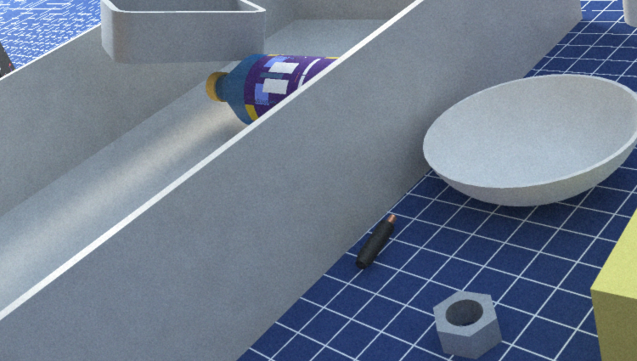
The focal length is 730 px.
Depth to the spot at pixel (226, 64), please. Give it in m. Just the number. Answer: 0.897
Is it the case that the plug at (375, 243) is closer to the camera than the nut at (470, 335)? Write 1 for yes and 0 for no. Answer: 0
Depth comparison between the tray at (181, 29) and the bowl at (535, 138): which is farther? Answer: tray
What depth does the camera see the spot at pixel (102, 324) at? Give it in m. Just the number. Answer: 0.374
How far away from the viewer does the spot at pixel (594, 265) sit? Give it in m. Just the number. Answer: 0.420
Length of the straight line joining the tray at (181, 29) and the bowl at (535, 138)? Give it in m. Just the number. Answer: 0.331
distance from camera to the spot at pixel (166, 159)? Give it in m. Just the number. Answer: 0.719
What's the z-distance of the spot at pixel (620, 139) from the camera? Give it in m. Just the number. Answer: 0.485
